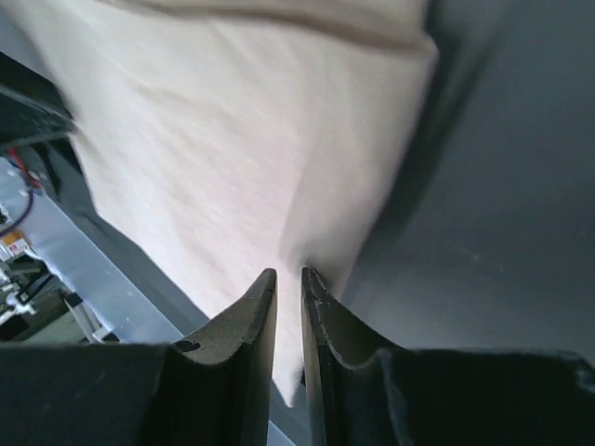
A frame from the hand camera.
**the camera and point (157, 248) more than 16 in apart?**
no

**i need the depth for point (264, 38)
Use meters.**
Around 0.100 m.

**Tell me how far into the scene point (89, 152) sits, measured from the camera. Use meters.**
It's roughly 0.233 m from the lens.

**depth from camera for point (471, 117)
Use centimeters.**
The camera is 8.9 cm from point (471, 117).

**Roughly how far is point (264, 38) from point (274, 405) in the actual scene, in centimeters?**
Approximately 29.9 cm.

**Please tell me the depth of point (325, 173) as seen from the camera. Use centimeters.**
It's 11.4 cm away.

